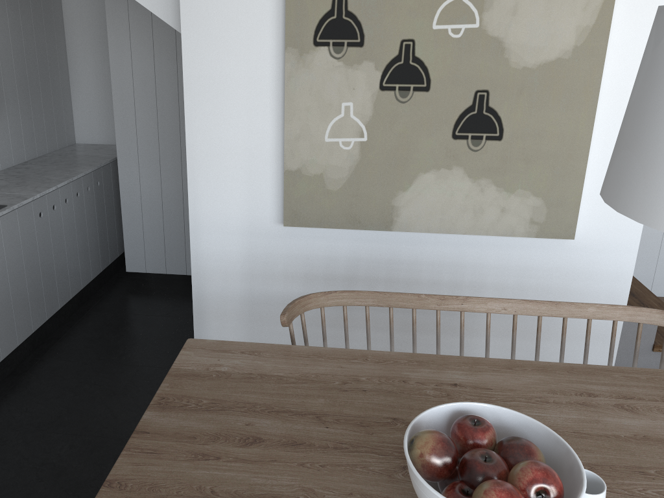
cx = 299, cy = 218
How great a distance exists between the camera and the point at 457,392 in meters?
1.50

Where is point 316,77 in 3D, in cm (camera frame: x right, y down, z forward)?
(7, -60, 244)

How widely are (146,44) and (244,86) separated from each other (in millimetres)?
1504

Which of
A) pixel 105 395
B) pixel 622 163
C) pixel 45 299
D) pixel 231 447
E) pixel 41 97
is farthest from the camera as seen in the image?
pixel 41 97

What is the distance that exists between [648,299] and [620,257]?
1.76ft

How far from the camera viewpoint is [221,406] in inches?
56.4

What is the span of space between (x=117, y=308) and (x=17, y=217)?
40.7 inches

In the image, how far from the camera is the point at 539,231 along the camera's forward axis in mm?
2541

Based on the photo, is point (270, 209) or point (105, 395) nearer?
point (270, 209)

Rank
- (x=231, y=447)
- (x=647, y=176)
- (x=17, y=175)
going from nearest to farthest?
(x=647, y=176) < (x=231, y=447) < (x=17, y=175)

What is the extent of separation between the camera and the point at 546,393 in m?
1.50

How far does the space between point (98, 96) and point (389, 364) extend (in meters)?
3.93

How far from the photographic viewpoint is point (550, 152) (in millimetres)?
2434

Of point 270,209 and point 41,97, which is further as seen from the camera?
point 41,97

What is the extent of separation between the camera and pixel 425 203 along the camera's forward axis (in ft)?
8.39

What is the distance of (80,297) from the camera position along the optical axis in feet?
12.8

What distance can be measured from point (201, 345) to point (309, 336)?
1236 mm

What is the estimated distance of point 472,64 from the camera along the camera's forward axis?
2362mm

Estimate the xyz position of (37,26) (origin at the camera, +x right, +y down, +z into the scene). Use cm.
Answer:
(-194, -141, 423)

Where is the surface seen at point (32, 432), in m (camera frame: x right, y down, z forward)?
(-1.24, 1.00, 2.67)

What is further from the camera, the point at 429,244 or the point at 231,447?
the point at 429,244

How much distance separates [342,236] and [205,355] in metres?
1.19

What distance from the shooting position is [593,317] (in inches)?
74.1
